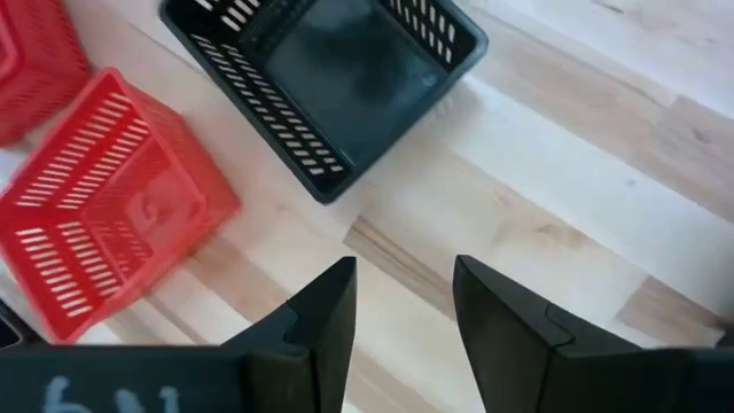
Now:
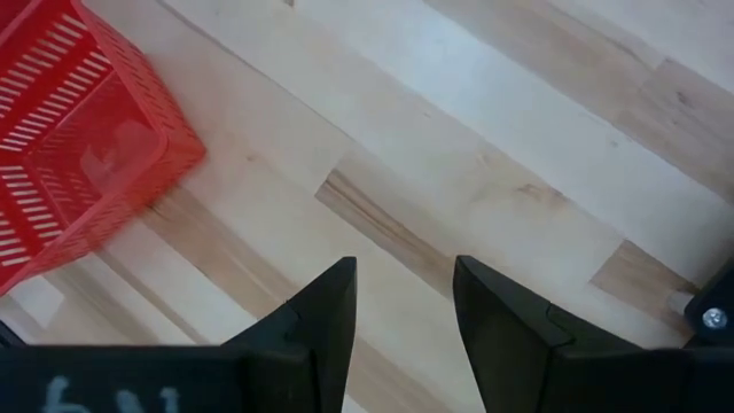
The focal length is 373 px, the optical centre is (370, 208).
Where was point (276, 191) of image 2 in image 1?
[306, 237]
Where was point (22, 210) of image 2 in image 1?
[80, 262]
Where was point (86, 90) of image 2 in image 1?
[131, 152]
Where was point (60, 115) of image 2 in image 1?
[109, 175]
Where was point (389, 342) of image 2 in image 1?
[420, 378]
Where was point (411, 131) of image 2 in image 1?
[430, 177]
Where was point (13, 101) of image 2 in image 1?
[71, 168]
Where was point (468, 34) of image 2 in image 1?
[480, 83]
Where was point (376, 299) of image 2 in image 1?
[406, 338]
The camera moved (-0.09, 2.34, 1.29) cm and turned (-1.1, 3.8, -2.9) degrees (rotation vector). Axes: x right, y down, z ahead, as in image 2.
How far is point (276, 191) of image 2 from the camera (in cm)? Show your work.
Match in image 1: (306, 237)
Lens distortion: small
Corrected for the turn = (306, 237) rotated by (1.1, -3.8, 2.9) degrees = (279, 226)
Disparity in y = 226 - 191 = 35 px
Pixels from centre = 226 - 208 = 18 px
Depth = (focal length * move down - pixels from centre * move ahead) / disparity = (373 * 2.34 - 18 * 1.29) / 35 = (872.82 - 23.22) / 35 = 849.6 / 35 = 24.3 cm
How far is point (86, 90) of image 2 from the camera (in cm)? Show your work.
Match in image 1: (131, 152)
Lens distortion: small
Corrected for the turn = (131, 152) rotated by (1.1, -3.8, 2.9) degrees = (97, 129)
Disparity in y = 129 - 90 = 39 px
Pixels from centre = 129 - 208 = -79 px
Depth = (focal length * move down - pixels from centre * move ahead) / disparity = (373 * 2.34 - (-79) * 1.29) / 39 = (872.82 - (-101.91)) / 39 = 974.73 / 39 = 25.0 cm
